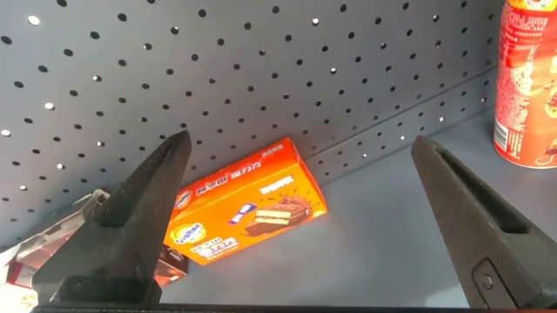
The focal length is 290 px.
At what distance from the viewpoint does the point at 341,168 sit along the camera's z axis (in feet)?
1.132

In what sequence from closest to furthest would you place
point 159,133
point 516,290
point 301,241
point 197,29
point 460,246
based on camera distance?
1. point 516,290
2. point 460,246
3. point 197,29
4. point 159,133
5. point 301,241

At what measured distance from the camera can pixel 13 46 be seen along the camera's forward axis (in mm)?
193

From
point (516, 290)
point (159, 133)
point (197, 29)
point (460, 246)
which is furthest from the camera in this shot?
point (159, 133)

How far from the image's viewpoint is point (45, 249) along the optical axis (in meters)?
0.271

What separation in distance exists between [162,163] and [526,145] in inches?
12.15

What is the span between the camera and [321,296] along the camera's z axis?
27.3cm

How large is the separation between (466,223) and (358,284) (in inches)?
8.11

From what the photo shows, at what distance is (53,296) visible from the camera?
61 millimetres

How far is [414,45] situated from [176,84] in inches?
8.52

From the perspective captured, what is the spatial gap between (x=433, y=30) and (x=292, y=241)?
0.828ft

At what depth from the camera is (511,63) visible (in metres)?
0.213

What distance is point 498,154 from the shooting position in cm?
29.6

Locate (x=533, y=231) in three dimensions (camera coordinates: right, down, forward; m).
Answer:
(0.069, 0.020, 0.076)

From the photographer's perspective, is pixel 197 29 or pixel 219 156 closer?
pixel 197 29

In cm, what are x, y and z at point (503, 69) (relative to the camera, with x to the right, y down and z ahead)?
(17.6, -7.1, 22.3)

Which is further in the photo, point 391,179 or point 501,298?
point 391,179

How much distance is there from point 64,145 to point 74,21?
11.5 cm

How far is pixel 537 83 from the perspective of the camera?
0.213m

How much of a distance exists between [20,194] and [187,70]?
21.4 centimetres

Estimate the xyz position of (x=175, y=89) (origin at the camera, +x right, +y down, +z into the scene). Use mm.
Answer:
(-88, -59, 239)

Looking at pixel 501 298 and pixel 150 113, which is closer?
pixel 501 298

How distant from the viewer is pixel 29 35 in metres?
0.190
